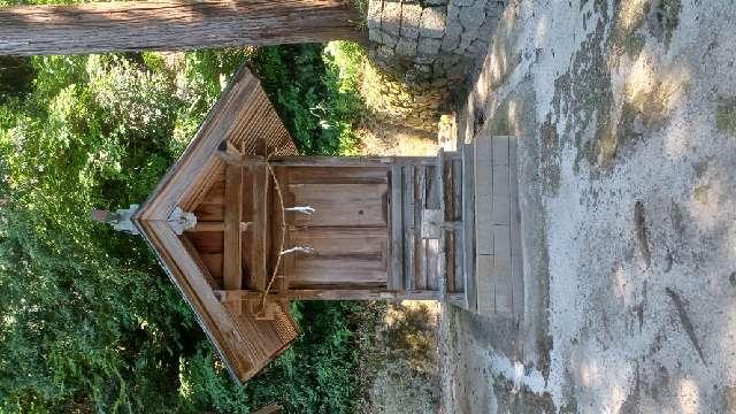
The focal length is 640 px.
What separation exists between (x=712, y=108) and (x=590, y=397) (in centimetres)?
153

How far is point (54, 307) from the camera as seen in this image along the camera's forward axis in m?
7.31

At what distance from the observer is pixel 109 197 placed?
792cm

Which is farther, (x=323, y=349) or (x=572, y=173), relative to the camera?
(x=323, y=349)

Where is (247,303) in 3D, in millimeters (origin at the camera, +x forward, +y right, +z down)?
(4477, -838, 669)

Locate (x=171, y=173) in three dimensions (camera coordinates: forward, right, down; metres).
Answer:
(4.04, -1.23, -0.21)

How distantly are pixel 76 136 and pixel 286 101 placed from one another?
2.51 meters

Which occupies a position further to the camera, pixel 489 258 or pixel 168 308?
pixel 168 308

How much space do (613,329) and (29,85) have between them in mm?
9613

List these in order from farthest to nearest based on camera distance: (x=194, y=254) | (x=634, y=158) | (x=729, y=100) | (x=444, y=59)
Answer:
(x=444, y=59) > (x=194, y=254) > (x=634, y=158) > (x=729, y=100)

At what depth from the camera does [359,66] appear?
23.7 feet

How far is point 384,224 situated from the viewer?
4656 mm

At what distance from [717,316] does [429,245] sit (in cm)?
264

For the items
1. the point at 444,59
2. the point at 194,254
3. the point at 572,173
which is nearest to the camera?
the point at 572,173

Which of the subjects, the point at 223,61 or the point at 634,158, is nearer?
the point at 634,158

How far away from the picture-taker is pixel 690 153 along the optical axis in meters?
2.22

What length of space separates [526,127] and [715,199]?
2166 millimetres

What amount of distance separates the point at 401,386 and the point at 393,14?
4.58 meters

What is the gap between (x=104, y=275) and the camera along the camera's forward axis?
7.27 metres

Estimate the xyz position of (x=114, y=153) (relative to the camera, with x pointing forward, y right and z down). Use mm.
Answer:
(7504, -2962, -625)

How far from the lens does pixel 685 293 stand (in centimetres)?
224

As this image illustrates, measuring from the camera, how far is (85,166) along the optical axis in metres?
7.48

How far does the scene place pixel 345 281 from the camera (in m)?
4.60
